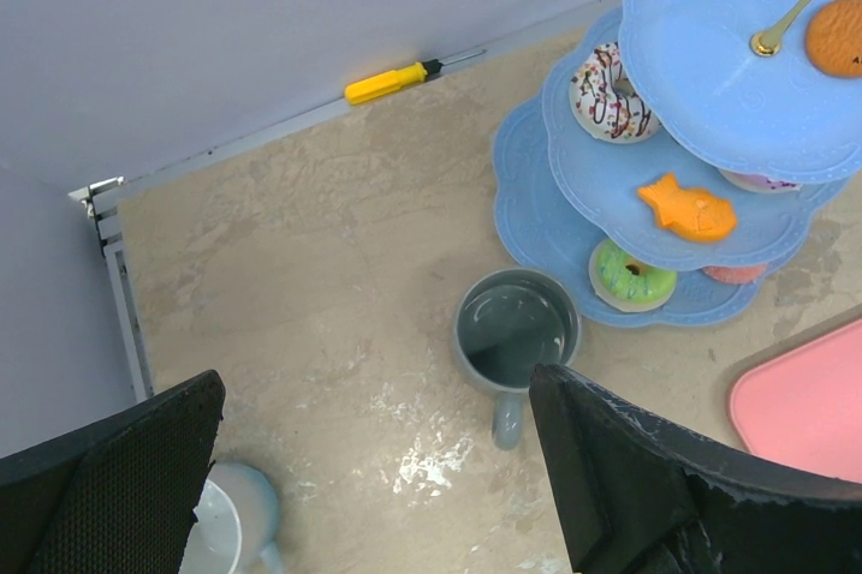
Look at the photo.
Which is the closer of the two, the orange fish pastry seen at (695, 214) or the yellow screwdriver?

the orange fish pastry

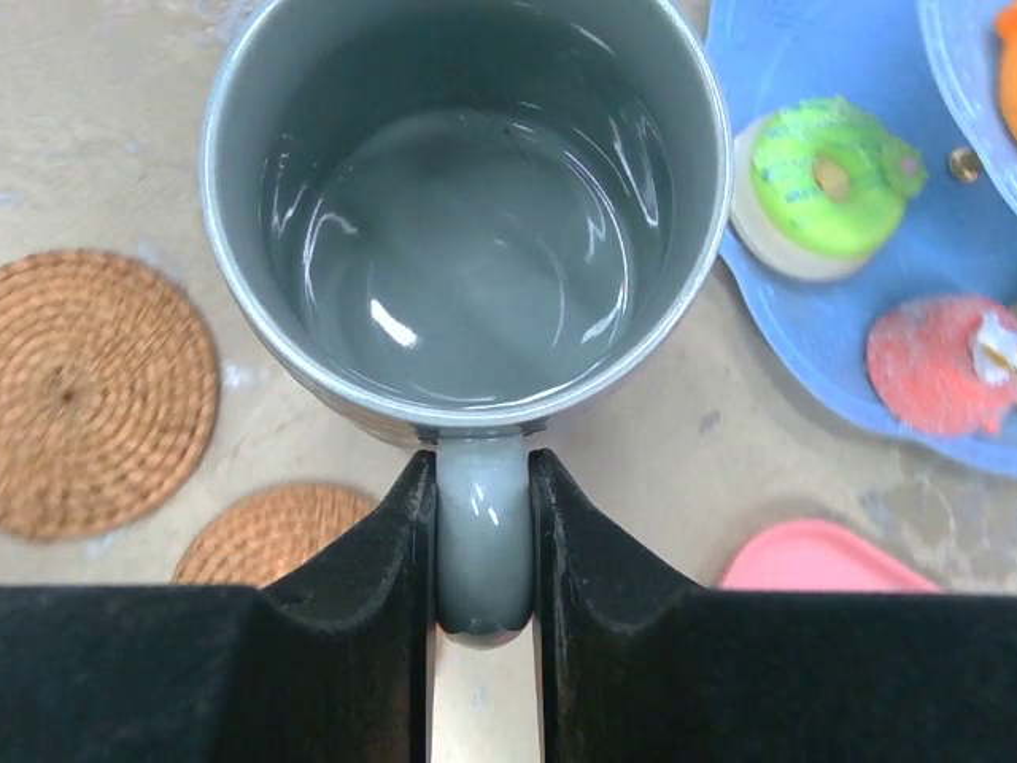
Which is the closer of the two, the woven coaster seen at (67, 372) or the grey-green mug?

the grey-green mug

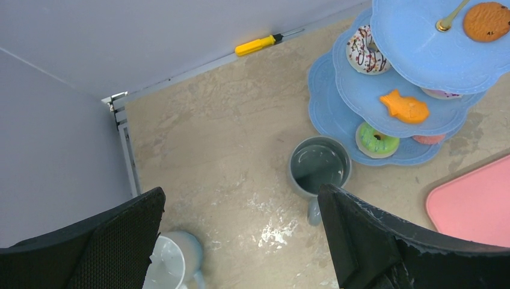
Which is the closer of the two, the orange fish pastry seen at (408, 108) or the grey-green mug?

the orange fish pastry

